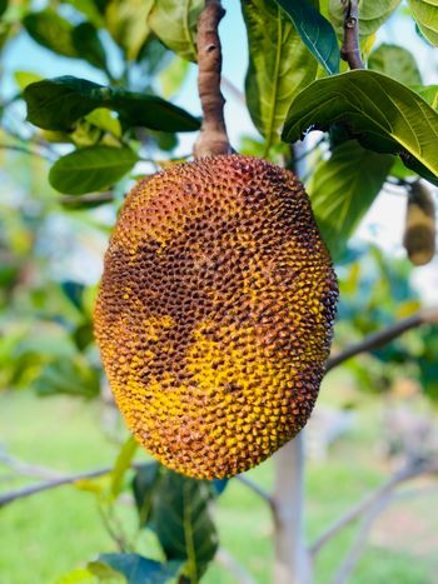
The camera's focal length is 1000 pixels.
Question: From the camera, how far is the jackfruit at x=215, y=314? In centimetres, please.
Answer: 78.4 centimetres

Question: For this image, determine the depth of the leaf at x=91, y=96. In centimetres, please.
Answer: 84.2 centimetres

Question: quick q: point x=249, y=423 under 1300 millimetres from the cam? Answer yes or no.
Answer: yes

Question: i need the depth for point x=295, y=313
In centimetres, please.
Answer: 78.1 centimetres

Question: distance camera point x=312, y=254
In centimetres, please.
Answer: 80.8 centimetres

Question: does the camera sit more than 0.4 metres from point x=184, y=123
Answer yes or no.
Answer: yes

